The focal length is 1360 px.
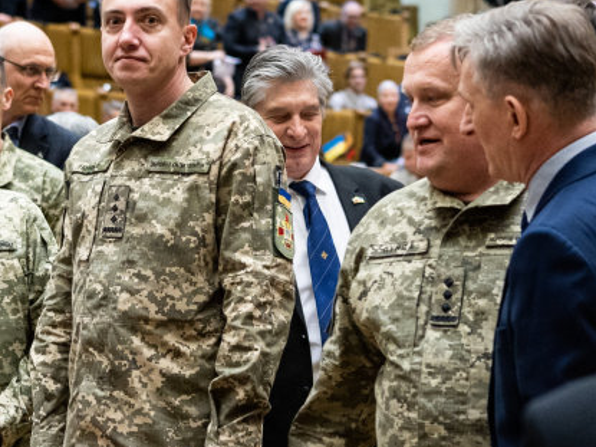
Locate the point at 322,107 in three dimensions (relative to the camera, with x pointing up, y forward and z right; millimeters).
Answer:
(276, 3247, 58)

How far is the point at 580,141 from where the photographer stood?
1.67m

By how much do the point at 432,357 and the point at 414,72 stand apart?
0.51 meters

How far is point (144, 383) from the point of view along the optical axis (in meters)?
2.26

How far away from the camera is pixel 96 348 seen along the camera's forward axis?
2.30 m

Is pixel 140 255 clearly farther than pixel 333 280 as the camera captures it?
No

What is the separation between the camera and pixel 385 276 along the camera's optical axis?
2086 mm

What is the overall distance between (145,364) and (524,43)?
0.92 meters

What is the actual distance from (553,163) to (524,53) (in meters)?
0.14

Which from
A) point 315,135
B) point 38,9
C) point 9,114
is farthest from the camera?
point 38,9

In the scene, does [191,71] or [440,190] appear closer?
[440,190]

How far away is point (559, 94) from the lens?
1668 millimetres

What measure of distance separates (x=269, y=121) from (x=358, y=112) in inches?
261

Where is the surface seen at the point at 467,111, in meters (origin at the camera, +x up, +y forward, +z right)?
(0.17, 2.12, 0.26)

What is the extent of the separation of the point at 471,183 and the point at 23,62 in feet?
6.23

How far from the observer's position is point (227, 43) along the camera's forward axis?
32.4ft

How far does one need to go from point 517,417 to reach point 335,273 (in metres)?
1.43

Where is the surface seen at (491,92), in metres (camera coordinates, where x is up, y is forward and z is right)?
(0.16, 1.69, 0.24)

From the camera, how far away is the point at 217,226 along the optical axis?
2298 millimetres

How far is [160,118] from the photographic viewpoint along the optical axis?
7.70 ft

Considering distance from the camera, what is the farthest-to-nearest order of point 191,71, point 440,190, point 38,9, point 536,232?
point 38,9 > point 191,71 > point 440,190 > point 536,232

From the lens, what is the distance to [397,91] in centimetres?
988

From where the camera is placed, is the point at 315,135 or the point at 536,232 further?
the point at 315,135
